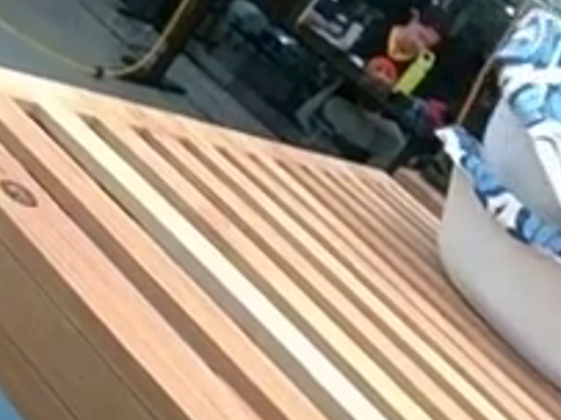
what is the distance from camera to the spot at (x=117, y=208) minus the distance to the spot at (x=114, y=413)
49 mm
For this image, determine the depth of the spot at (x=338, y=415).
197 mm
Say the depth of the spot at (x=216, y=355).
181 mm
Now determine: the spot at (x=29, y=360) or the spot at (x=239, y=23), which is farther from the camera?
the spot at (x=239, y=23)
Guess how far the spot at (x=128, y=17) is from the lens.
4153 mm
